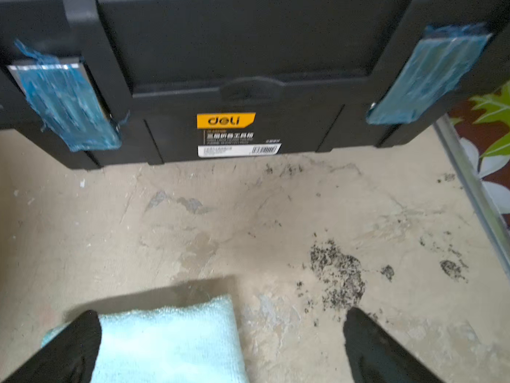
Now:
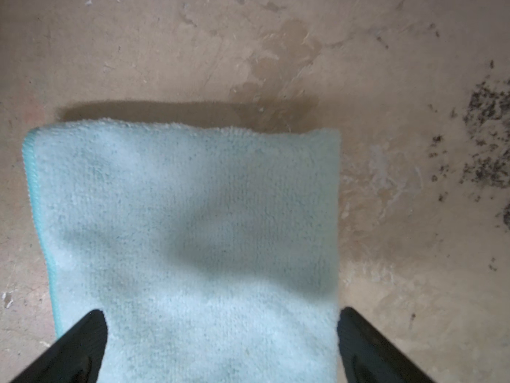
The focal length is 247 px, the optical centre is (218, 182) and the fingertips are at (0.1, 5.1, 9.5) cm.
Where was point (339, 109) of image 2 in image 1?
[236, 277]
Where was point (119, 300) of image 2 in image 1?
out of view
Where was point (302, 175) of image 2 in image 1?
[210, 330]
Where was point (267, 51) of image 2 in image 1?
[189, 252]
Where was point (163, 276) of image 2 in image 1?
out of view
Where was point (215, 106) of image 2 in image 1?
[162, 290]
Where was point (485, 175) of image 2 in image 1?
[337, 301]
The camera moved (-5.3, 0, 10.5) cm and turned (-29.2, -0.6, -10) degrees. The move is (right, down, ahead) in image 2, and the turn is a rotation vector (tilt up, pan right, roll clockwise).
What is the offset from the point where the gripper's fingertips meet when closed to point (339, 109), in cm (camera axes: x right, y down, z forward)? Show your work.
Same point in image 1: (236, 277)
Lens distortion: small
Without the rotation = (236, 277) rotated by (29.2, 0.6, 10) degrees = (232, 149)
Parallax in x = 232 - 339 = -107 px
Pixels from centre = 232 - 218 = 14 px
Depth = (focal length · move right - pixels from centre · move ahead) / parallax = (247 · (-5.3) - 14 · 10.5) / (-107) = (-1309.1 - 147) / (-107) = -1456.1 / (-107) = 13.6 cm
Right of the camera ≈ 6.7 cm
Down from the camera ≈ -3.7 cm
Offset = (right, down, depth) - fingertips = (6.7, -3.7, 13.6) - (0.1, 5.1, 9.5) = (6.6, -8.8, 4.1) cm
Between the fingers? no
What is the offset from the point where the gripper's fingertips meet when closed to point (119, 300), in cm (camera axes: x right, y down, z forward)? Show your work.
Same point in image 1: out of view, so can't triangulate
Estimated depth ≈ 12.6 cm
Right of the camera ≈ -5.1 cm
Down from the camera ≈ 5.6 cm
Offset = (right, down, depth) - fingertips = (-5.1, 5.6, 12.6) - (0.1, 5.1, 9.5) = (-5.2, 0.5, 3.1) cm
Between the fingers? no
